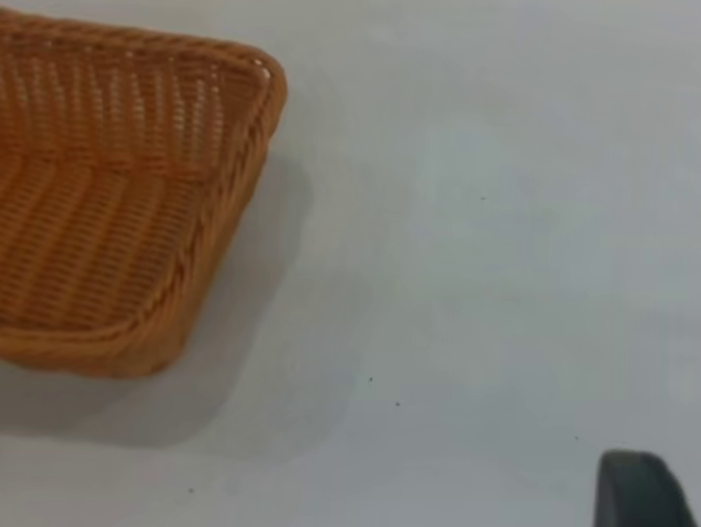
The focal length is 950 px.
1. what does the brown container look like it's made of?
It looks like woven wicker or a rattan-style material.
2. i need the depth for the surface at (553, 317)
Tell me briefly.
50 cm or so.
3. Let me know whether the surface at (597, 120) is farther from the camera than 40 cm.
yes
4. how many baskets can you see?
Just one
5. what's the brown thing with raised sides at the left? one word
Basket
6. Along the viewing direction, how far away is the basket at (237, 198)? Answer in a sentence.
The camera is 46 cm from the basket at (237, 198).
